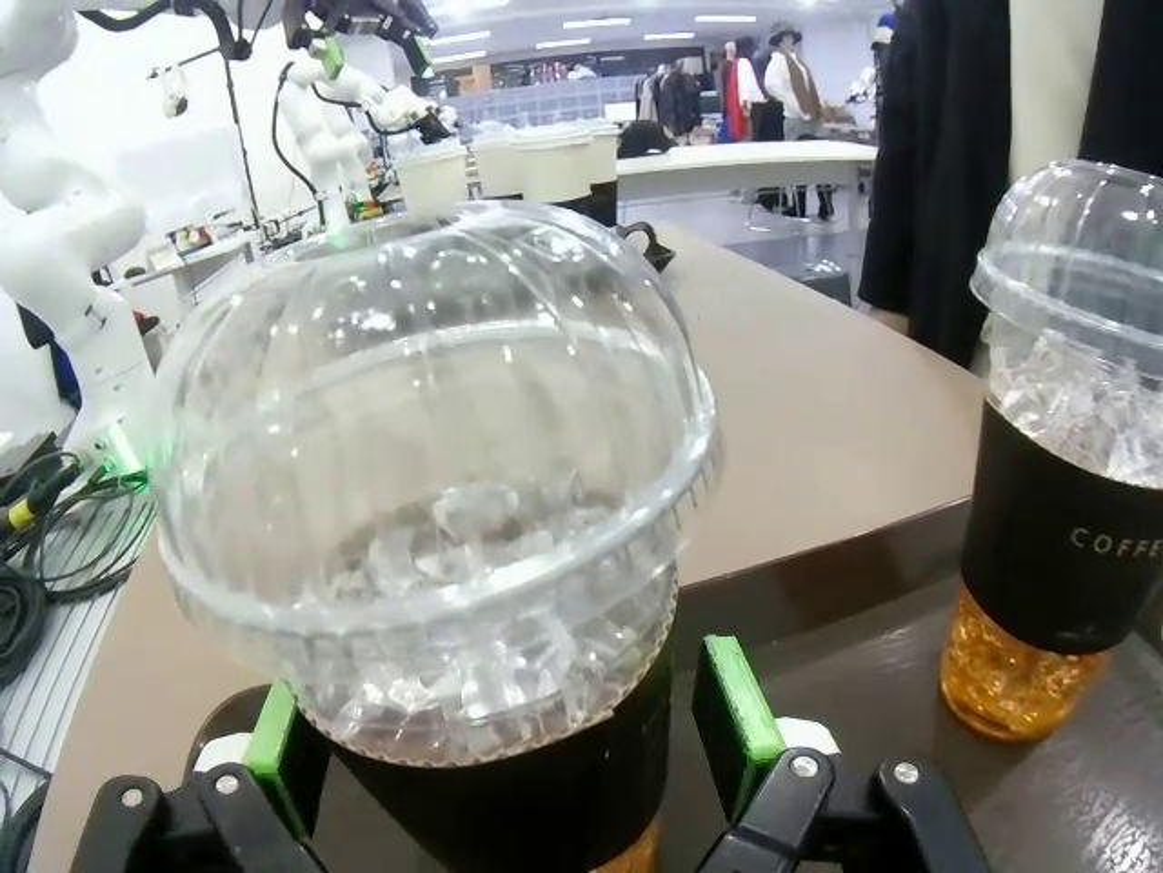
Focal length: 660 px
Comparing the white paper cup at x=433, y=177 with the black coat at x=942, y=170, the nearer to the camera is the black coat.
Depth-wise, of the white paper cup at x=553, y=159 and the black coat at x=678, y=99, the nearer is the white paper cup.
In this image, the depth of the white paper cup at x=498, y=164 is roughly 27.9 inches.
